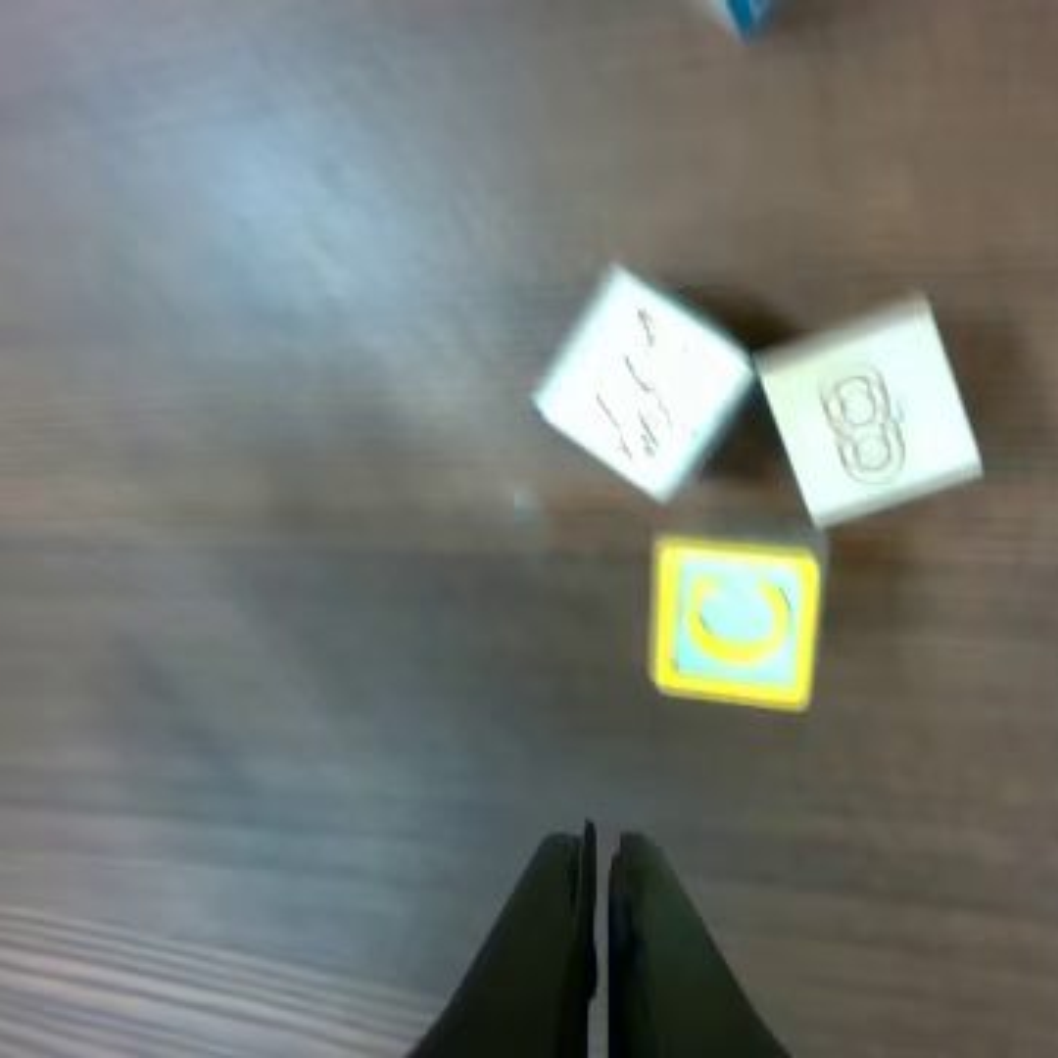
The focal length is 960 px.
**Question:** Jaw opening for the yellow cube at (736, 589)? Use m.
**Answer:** Roughly 0.030 m.

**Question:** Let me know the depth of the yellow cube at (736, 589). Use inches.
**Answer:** Depth: 6.9 in.

